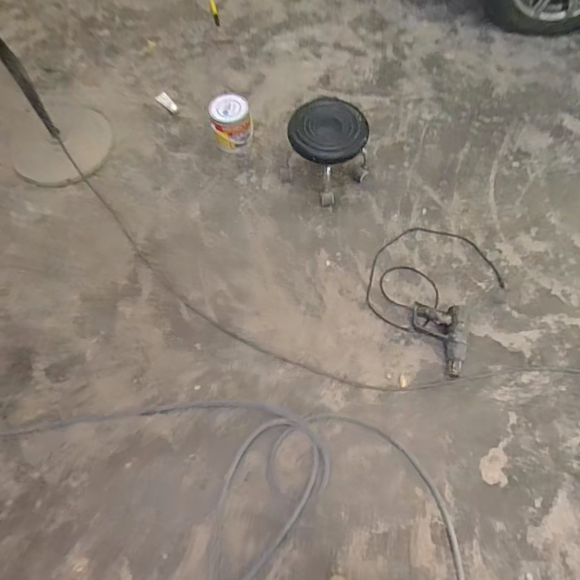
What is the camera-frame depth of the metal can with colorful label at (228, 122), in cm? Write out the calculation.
Opposite edges: (230, 93), (230, 152)
Actual span parallel to the image plane ≈ 23.6 cm
Apparent span = 152 - 93 = 59 px
Focal length ≈ 420 px
Distance = focal length × actual span / apparent span = 420 × 23.6 / 59 = 168.0 cm
